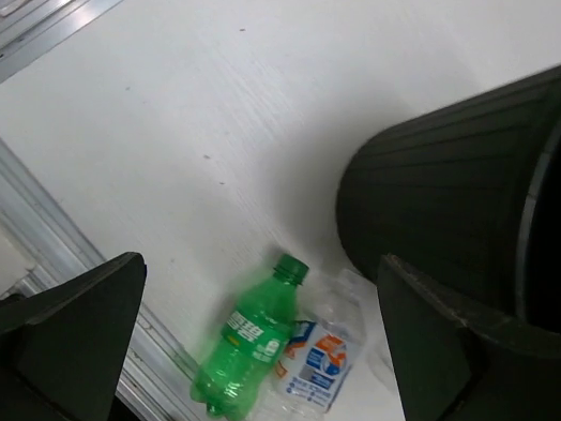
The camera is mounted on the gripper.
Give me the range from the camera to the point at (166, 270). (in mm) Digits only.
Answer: 402
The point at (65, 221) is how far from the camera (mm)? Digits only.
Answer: 391
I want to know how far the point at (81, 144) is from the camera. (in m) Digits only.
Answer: 0.376
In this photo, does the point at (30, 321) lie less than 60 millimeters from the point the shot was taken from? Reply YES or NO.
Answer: NO
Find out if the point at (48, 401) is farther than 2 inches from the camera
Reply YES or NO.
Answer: YES
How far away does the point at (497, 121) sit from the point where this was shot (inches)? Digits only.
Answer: 8.6
